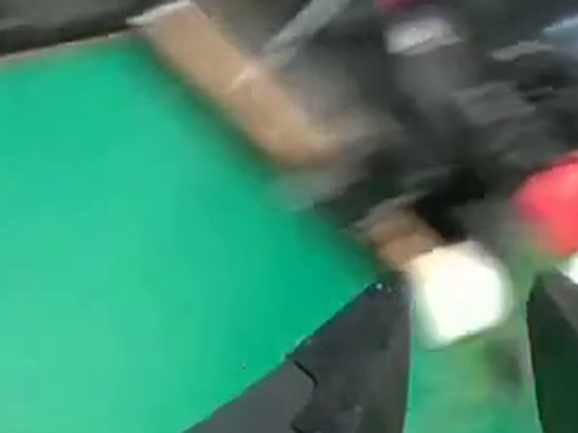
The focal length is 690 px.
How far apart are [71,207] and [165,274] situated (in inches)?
3.88

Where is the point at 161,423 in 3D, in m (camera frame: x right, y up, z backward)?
(-0.092, -0.153, -0.538)

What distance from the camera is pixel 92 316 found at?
1.863 ft

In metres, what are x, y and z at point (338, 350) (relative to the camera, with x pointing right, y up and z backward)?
(0.006, -0.015, -0.079)

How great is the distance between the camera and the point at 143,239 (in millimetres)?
660

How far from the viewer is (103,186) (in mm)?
672

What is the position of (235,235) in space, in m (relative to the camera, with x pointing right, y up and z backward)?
(-0.053, -0.020, -0.751)

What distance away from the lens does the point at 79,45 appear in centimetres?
80.7

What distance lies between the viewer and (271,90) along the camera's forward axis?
3.272ft

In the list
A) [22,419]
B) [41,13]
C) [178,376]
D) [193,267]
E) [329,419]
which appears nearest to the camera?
[329,419]

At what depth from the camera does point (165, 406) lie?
551mm

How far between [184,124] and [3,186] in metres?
0.269

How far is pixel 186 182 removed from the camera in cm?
75.8

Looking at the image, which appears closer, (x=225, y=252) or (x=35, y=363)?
(x=35, y=363)

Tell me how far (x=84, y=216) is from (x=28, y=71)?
0.611 feet

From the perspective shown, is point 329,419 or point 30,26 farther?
point 30,26

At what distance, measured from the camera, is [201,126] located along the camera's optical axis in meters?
0.853

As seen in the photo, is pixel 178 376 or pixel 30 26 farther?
pixel 30 26

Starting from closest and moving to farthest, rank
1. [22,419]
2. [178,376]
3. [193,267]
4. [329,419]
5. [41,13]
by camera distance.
[329,419], [22,419], [178,376], [193,267], [41,13]

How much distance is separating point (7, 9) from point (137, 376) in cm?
42.7

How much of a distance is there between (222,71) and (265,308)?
38.2 centimetres

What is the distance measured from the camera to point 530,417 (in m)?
0.872

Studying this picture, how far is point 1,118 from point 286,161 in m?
0.350
